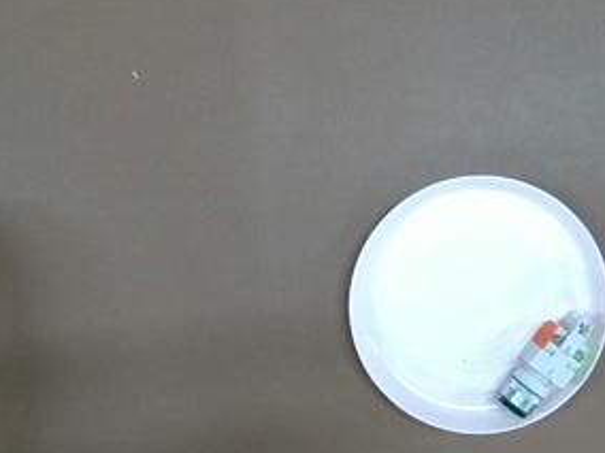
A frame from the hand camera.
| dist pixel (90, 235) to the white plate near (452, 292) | 26.8cm |
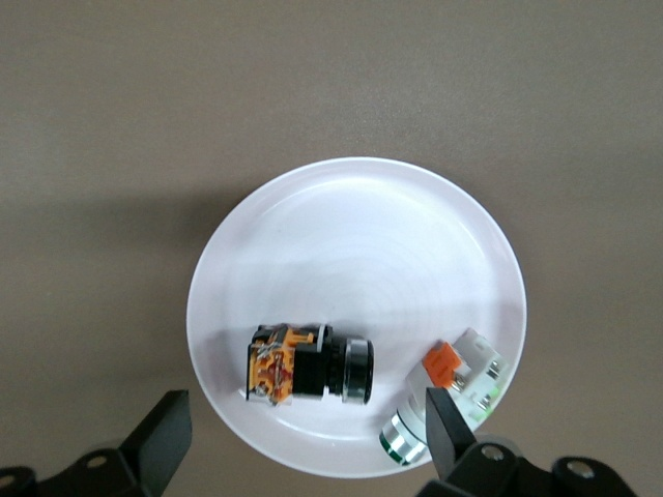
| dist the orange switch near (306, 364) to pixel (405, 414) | 6.5cm |
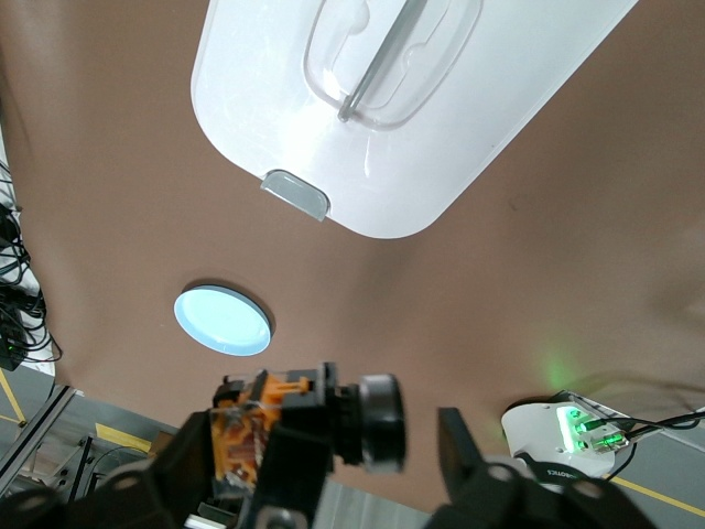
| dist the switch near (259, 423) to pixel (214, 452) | 2.0cm |
